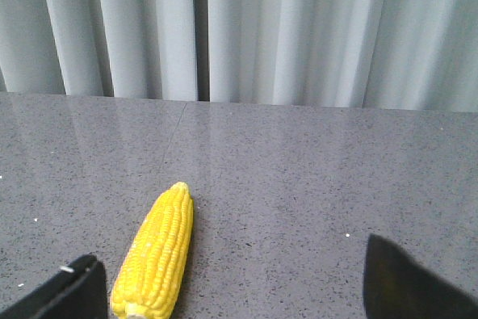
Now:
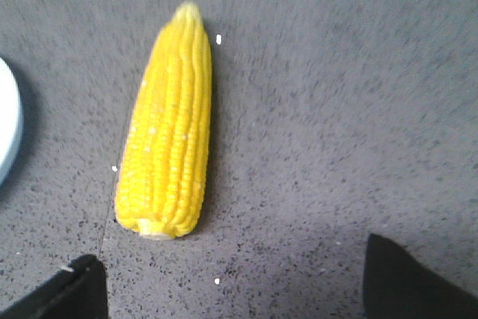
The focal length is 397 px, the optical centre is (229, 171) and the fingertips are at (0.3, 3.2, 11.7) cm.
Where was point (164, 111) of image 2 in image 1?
[158, 235]
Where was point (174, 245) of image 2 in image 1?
out of view
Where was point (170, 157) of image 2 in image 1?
[159, 262]
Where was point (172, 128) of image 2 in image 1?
[162, 245]
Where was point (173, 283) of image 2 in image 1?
out of view
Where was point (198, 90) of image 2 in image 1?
[182, 227]
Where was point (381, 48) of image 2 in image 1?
[309, 221]
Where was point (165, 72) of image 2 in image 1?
[162, 213]
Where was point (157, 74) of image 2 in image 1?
[156, 215]
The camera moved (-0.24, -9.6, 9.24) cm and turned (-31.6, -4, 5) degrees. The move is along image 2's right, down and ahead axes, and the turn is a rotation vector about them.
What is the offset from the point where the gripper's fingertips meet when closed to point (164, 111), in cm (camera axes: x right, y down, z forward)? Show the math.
Same point in image 1: (158, 235)
Lens distortion: small
Corrected for the turn = (158, 235) rotated by (31.6, 4, -5) degrees = (179, 13)
Parallax in y = 13 - 111 = -98 px
Pixels from centre = 13 - 171 = -158 px
Depth = (focal length * move down - pixels from centre * move ahead) / parallax = (397 * (-9.6) - (-158) * 9.24) / (-98) = (-3811.2 - (-1459.92)) / (-98) = -2351.28 / (-98) = 24.0 cm
Right of the camera = (x - centre x) * depth / focal length = (164 - 229) * 24.0 / 397 = -3.9 cm
Down from the camera = (y - centre y) * depth / focal length = (111 - 171) * 24.0 / 397 = -3.6 cm
From the fingertips = (right, down, depth) - fingertips = (-3.9, -3.6, 24.0) - (0.3, 3.2, 11.7) = (-4.2, -6.8, 12.3) cm
Between the fingers? no
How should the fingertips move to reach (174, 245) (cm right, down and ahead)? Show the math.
Same point in image 1: out of view, so can't triangulate
Depth by eye ~ 25.3 cm
Right of the camera = (x - centre x) * depth / focal length = (174 - 229) * 25.3 / 397 = -3.5 cm
Down from the camera = (y - centre y) * depth / focal length = (245 - 171) * 25.3 / 397 = 4.7 cm
From the fingertips = (right, down, depth) - fingertips = (-3.5, 4.7, 25.3) - (0.3, 3.2, 11.7) = (-3.8, 1.5, 13.6) cm
Between the fingers? no
